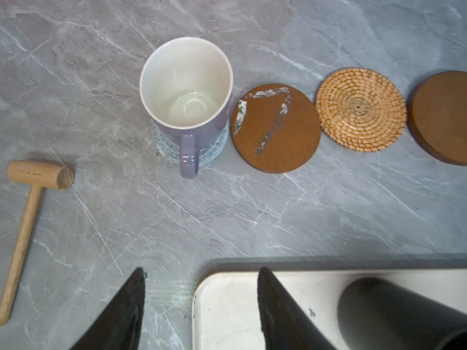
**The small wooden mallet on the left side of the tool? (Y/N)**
Y

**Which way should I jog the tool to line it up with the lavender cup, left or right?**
Left

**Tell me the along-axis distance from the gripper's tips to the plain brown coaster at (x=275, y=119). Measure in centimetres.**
Roughly 19.1 cm

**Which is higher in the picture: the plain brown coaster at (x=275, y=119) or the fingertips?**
The plain brown coaster at (x=275, y=119)

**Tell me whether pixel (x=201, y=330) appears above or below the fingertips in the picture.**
Below

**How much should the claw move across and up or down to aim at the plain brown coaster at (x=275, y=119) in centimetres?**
Right: 9.1 cm, up: 1.7 cm

